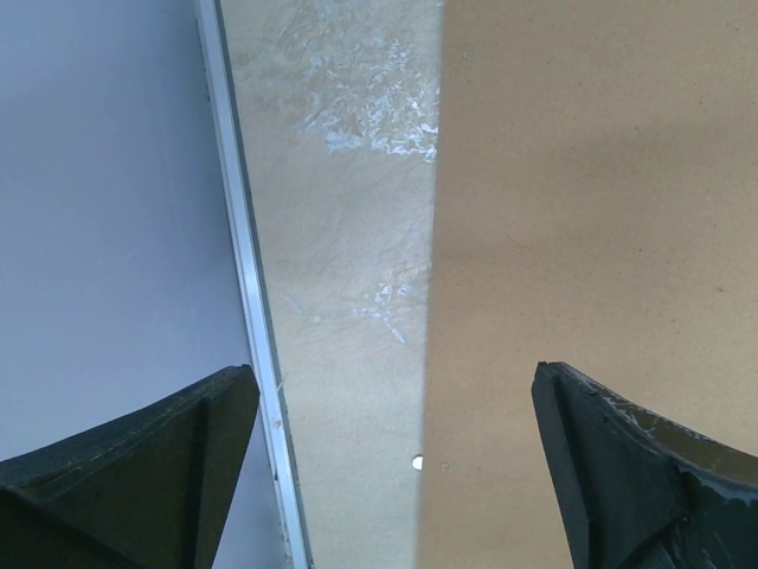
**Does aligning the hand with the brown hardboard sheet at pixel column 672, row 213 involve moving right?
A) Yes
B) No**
A

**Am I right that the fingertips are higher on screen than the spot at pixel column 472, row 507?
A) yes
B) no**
A

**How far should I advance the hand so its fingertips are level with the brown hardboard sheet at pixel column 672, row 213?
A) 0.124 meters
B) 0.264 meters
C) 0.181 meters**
A

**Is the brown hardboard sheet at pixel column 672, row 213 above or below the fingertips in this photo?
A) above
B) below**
A

